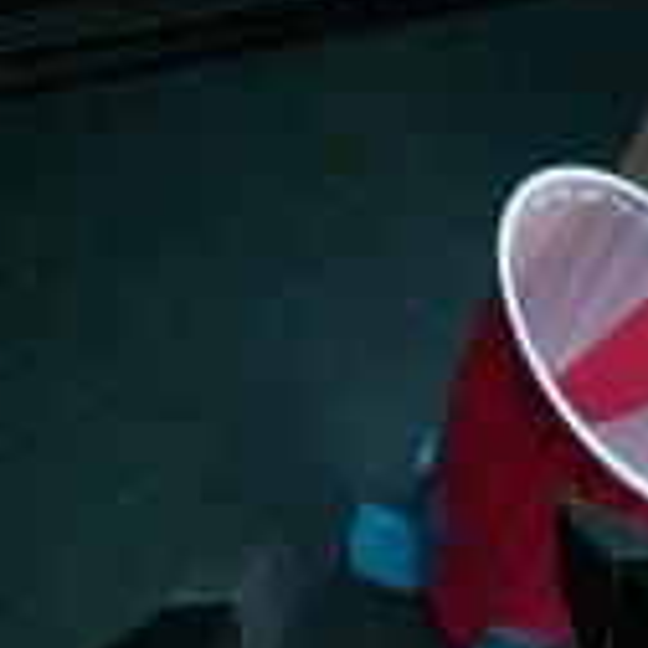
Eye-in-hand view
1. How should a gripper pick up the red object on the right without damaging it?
Grip it gently, since squeezing too hard could crush its thin walls.
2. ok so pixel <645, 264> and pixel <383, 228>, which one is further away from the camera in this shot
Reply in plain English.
Looking at pixel <645, 264> and pixel <383, 228>, the one further back is pixel <383, 228>.
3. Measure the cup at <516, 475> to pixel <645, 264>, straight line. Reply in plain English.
The cup at <516, 475> and pixel <645, 264> sit about 3.3 in from each other.
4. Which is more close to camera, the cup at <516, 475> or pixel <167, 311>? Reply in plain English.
Between the cup at <516, 475> and pixel <167, 311>, the lens is nearest to the cup at <516, 475>.
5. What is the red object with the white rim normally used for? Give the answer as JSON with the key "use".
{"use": "holding drinks"}
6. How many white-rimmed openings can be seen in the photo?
There is one white-rimmed opening.
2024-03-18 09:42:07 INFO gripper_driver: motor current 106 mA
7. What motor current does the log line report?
The log line reports a motor current of 106 mA.
